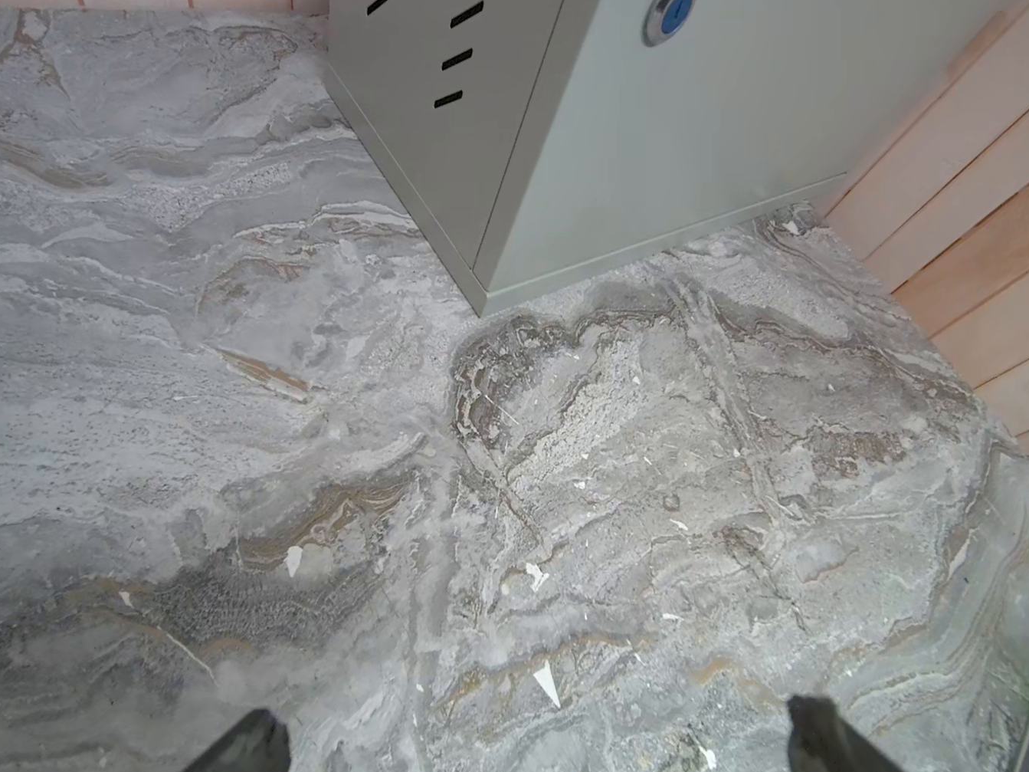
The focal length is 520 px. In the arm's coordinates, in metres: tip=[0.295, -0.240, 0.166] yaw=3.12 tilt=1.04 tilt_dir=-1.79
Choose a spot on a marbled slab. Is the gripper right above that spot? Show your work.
Marbled slab: at (211, 361)
Going straight down, the gripper lands at: (409, 756)
Error right in the image ≈ -0.119 m
Error up in the image ≈ 0.162 m
Image right, in the arm's axes = (cos(yaw), sin(yaw)) = (cos(3.12), sin(3.12)) = (-1.000, 0.022)
Image up, in the arm's axes = (-sin(yaw), cos(yaw)) = (-0.022, -1.000)
Move = error right × image right + error up × image up = -0.119 × (-1.000, 0.022) + 0.162 × (-0.022, -1.000) = (0.115, -0.165) m
New position = tip + move = (0.295, -0.240) + (0.115, -0.165) = (0.410, -0.405) m
Length of the move = √(0.115² + (-0.165)²) = 0.201 m
Lined up (within 0.02 m)? 0.201 ≥ 0.02, so no
